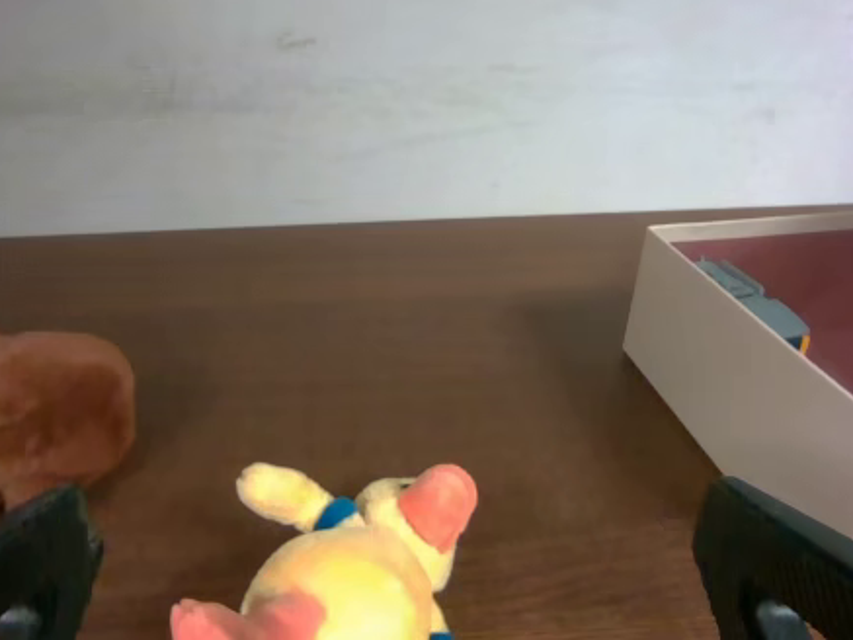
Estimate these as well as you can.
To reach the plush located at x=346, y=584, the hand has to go left.
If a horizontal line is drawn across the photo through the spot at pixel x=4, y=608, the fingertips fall above it.
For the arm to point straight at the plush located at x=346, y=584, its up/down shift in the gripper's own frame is 10 cm down.
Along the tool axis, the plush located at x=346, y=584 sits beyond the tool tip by 7 cm.
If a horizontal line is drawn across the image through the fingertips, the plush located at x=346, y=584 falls below it.
